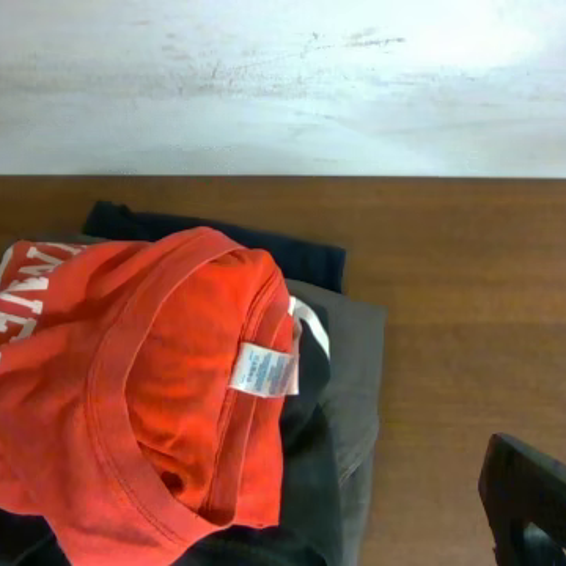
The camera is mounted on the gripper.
the grey garment at pixel (351, 395) left-right relation to gripper:
right
fingertip distance (the black garment at pixel (312, 261)):
0.368 m
the grey garment at pixel (351, 395) depth along approach from the fingertips:
0.224 m
